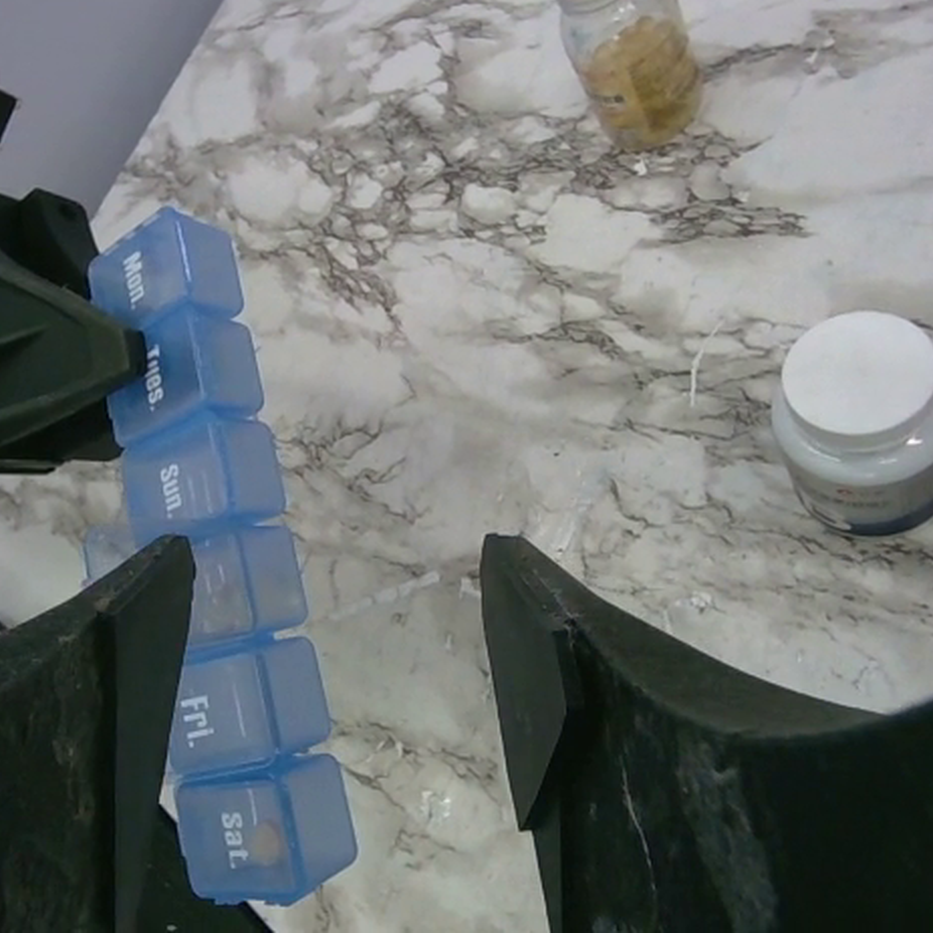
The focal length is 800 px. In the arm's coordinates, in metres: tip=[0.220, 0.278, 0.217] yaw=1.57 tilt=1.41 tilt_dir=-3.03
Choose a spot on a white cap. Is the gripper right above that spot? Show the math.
White cap: pixel (859, 373)
Spot straight below the gripper: (636, 712)
Offset right in the picture: about 0.100 m
Offset up in the picture: about 0.067 m
Picture right, in the arm's axes = (cos(yaw), sin(yaw)) = (cos(1.57), sin(1.57)) = (0.001, 1.000)
Picture up, in the arm's axes = (-sin(yaw), cos(yaw)) = (-1.000, 0.001)
Move = offset right * picture right + offset up * picture up = 0.100 * (0.001, 1.000) + 0.067 * (-1.000, 0.001) = (-0.067, 0.100) m
New position = tip + move = (0.220, 0.278) + (-0.067, 0.100) = (0.153, 0.378) m
Length of the move = sqrt((-0.067)^2 + 0.100^2) = 0.120 m
Lined up (within 0.02 m)? 0.120 >= 0.02, so no
